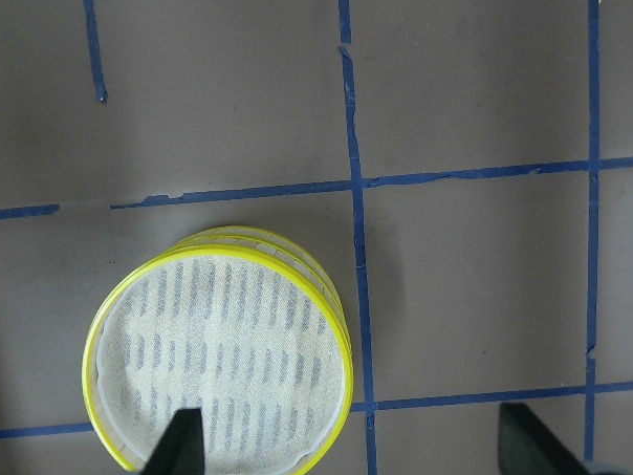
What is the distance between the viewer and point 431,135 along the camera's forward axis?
0.482m

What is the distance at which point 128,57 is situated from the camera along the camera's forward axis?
0.465m

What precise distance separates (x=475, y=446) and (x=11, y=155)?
57.2 cm

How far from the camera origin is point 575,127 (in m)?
0.483

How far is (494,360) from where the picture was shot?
519 mm

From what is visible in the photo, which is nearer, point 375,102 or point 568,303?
point 375,102

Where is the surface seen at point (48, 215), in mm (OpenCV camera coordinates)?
(-270, -22, 487)

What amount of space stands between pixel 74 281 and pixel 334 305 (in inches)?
10.88

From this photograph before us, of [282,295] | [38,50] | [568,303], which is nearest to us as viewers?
[282,295]

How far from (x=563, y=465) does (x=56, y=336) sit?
0.516 meters

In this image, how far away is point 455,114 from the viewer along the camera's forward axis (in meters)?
0.479

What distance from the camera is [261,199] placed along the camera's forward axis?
0.489 meters

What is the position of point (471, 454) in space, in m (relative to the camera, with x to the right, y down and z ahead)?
(0.170, 0.239, 0.535)

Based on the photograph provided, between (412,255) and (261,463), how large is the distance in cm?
24.5

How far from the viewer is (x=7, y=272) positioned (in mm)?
495

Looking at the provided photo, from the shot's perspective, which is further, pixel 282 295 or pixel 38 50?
pixel 38 50

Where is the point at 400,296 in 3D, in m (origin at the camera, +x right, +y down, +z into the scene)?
(0.088, 0.061, 0.507)

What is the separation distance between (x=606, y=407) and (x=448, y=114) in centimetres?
36.0

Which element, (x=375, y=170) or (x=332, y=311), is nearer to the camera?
(x=332, y=311)

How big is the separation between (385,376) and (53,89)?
442 mm

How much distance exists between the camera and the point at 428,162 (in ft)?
1.594

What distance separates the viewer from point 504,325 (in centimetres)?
51.3

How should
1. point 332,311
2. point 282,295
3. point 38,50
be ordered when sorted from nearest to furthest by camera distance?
1. point 332,311
2. point 282,295
3. point 38,50
